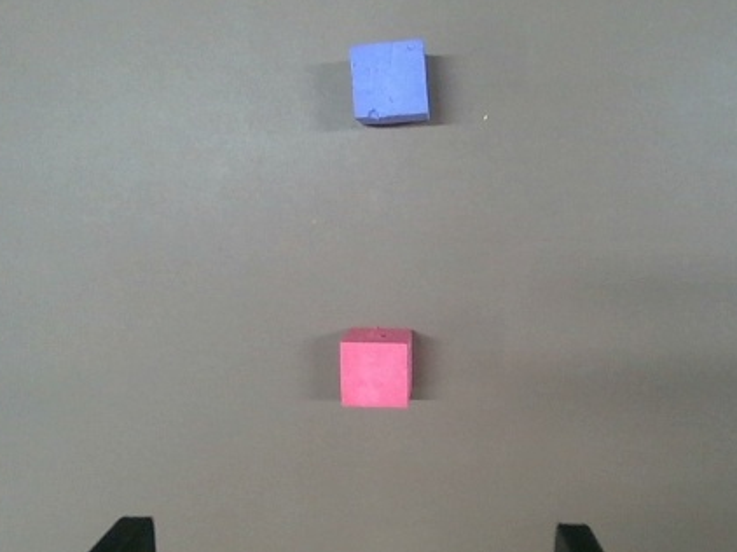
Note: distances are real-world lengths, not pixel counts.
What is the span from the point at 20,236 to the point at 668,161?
616 millimetres

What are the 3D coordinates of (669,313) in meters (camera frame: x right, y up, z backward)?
(0.280, -0.035, -0.615)

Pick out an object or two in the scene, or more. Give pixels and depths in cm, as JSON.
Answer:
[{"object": "purple-blue cube", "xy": [390, 82], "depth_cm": 55.7}, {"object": "pinkish-red cube", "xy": [376, 367], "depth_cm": 59.3}]

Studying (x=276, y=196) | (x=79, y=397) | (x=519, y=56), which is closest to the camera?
(x=519, y=56)

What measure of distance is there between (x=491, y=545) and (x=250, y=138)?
0.461 metres

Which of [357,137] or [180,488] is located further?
[180,488]

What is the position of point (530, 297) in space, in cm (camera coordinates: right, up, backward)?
(15.1, -2.1, -62.7)

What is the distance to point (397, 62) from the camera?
555 mm

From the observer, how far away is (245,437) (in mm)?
676

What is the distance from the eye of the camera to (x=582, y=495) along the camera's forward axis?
0.645 m

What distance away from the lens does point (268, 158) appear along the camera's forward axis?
638 millimetres

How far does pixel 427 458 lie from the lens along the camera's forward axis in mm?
658

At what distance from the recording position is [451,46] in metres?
0.607

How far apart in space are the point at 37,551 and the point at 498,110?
65.2cm

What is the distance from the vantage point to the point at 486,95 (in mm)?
609

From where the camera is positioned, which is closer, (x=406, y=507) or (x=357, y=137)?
(x=357, y=137)

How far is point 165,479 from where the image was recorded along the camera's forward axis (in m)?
0.691

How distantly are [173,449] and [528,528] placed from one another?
36.5 centimetres
